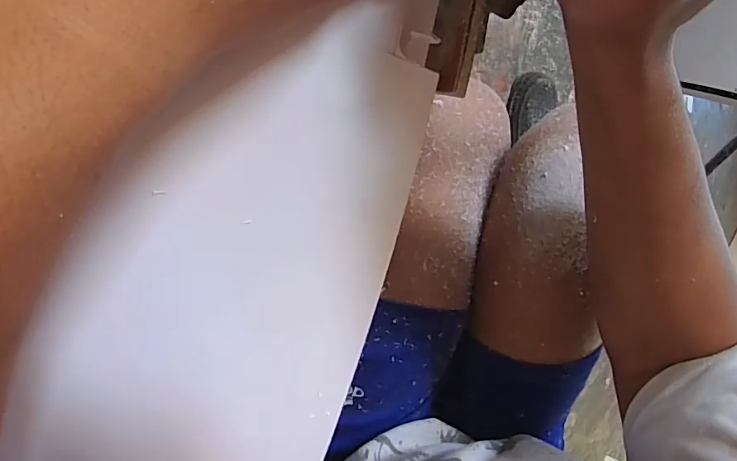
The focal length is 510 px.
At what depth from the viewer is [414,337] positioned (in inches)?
15.59

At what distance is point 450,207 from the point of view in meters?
0.389

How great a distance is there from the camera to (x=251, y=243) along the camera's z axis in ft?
0.574

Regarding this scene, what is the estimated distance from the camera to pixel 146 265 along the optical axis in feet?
0.510

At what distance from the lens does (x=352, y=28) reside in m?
0.170

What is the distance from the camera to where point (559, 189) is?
35.5cm

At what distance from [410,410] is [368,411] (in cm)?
4.3

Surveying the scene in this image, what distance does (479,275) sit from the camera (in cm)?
41.5

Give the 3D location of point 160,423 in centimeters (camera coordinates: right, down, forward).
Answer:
(-7.9, 7.6, 17.7)

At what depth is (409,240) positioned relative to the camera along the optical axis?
1.263 feet

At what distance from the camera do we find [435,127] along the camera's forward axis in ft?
1.289

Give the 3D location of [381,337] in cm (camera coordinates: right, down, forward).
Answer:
(1.2, 8.3, 39.2)

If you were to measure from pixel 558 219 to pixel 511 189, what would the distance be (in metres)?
0.044

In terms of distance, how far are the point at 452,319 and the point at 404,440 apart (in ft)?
0.366

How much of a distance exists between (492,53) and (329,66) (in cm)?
68.0

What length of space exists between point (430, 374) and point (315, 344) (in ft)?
0.781

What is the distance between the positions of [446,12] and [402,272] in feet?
0.691

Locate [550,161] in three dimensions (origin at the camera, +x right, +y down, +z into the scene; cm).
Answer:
(13.6, -5.0, 35.7)
